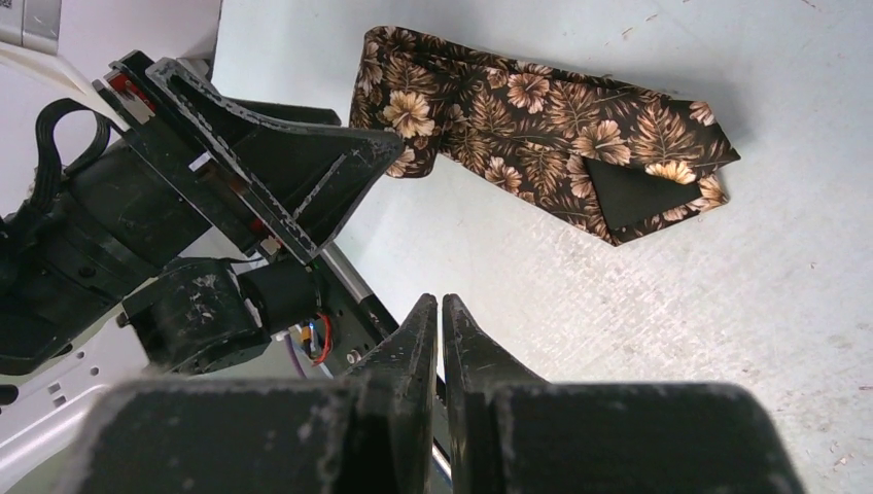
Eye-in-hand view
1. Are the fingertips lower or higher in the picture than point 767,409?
higher
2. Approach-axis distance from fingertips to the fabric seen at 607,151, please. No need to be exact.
9cm
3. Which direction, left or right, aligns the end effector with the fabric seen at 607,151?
right
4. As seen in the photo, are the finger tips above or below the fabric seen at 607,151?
below
